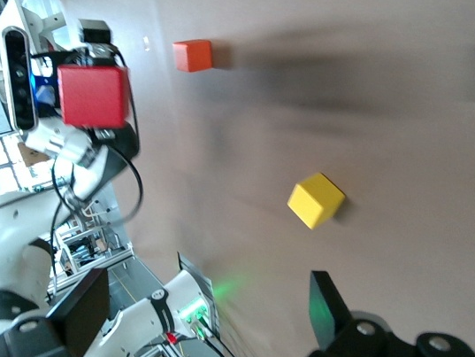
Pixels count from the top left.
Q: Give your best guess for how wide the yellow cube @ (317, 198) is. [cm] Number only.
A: 6.5
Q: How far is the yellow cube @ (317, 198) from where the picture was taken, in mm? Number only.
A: 450
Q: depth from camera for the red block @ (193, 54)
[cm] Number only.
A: 58.7
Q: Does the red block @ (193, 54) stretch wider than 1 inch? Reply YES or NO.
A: YES
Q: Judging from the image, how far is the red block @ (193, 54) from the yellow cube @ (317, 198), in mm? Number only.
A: 322
